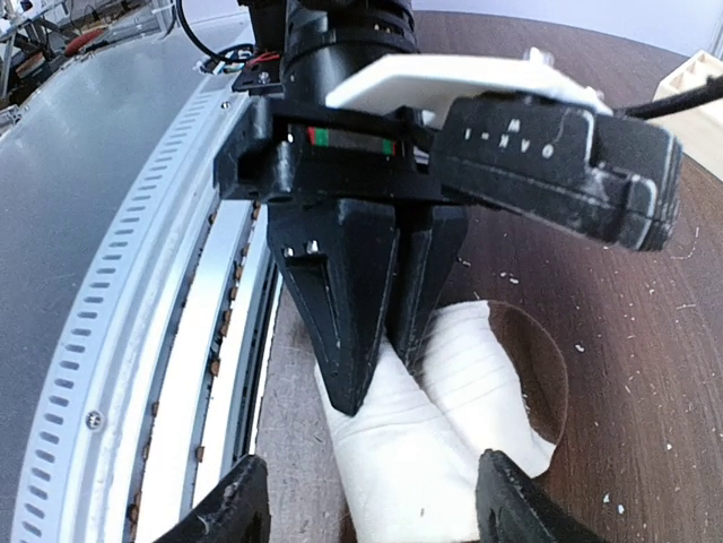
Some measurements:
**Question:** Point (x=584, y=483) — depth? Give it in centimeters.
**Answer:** 13.2 centimeters

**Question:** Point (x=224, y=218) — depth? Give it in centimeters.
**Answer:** 23.3 centimeters

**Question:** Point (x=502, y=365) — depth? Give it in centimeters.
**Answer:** 14.4 centimeters

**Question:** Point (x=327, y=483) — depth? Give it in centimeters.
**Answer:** 14.3 centimeters

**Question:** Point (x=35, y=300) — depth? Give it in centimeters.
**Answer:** 19.9 centimeters

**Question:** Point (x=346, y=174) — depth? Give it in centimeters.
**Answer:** 10.9 centimeters

